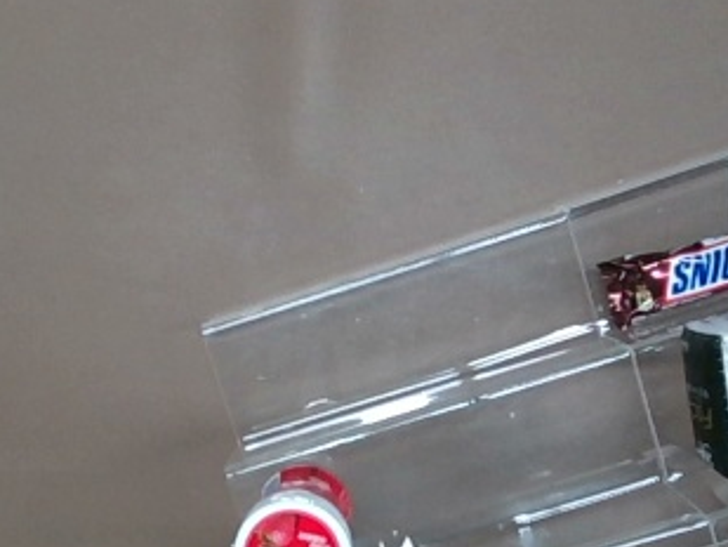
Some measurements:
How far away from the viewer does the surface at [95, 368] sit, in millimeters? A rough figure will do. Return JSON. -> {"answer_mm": 590}
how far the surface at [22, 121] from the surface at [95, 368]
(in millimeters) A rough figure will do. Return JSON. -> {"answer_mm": 160}
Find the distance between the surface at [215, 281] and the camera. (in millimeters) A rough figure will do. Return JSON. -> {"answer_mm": 587}
